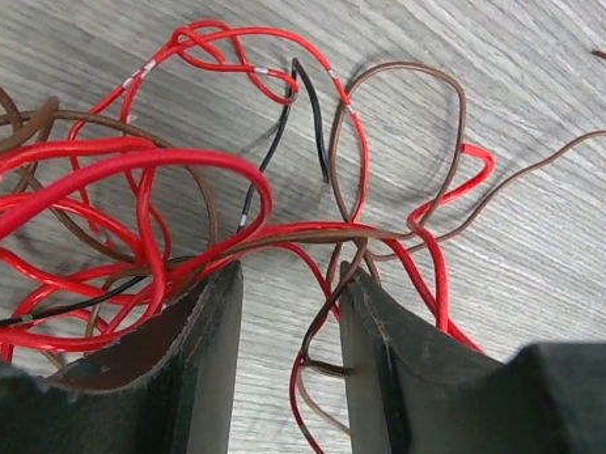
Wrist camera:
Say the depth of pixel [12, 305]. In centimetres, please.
Its depth is about 12.9 centimetres.
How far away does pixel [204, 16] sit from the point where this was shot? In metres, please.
Somewhere near 0.122 metres.
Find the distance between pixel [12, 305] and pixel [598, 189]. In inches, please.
That's roughly 8.6 inches.
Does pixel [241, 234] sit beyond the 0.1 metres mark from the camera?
yes
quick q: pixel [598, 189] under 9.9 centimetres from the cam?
no
